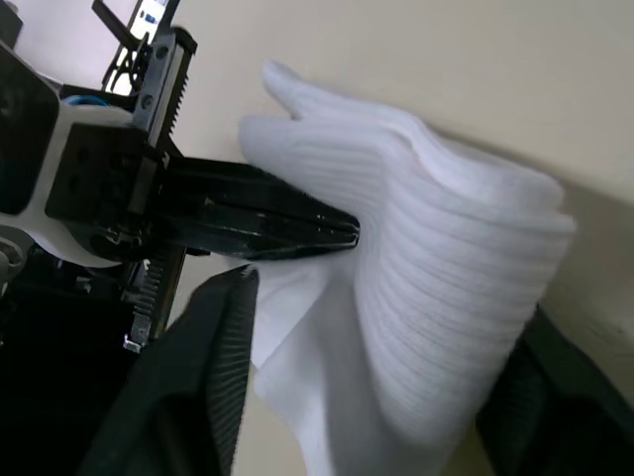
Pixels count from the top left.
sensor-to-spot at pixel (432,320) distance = 0.063 m
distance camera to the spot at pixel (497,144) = 0.099 m
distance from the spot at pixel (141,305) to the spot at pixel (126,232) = 0.036 m
